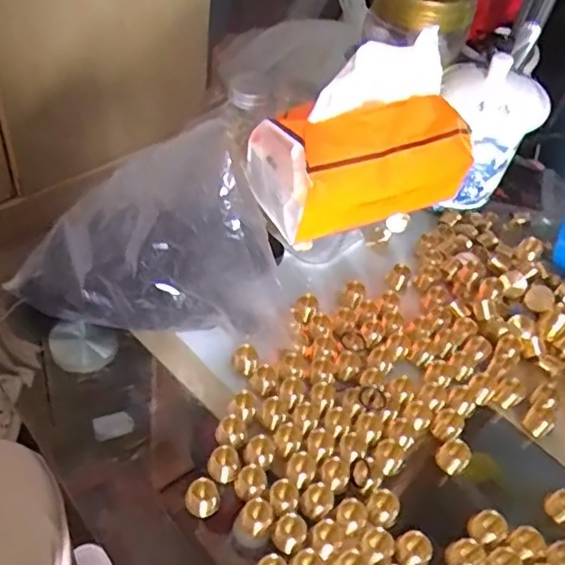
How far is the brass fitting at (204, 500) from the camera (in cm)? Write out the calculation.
Opposite edges: (202, 476), (202, 519)
Physical size ≈ 2.7 cm
Size in the image = 519 − 476 = 43 px
Focal length ≈ 600 px
Distance from the camera = focal length × physical size / size in the image = 600 × 2.7 / 43 = 37.7 cm
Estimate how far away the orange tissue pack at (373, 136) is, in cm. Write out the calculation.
Opposite edges: (249, 186), (462, 117)
Physical size ≈ 17.0 cm
Size in the image = √((462 − 249)² + (186 − 117)²) = 224 px
Distance from the camera = focal length × physical size / size in the image = 600 × 17.0 / 224 = 45.5 cm
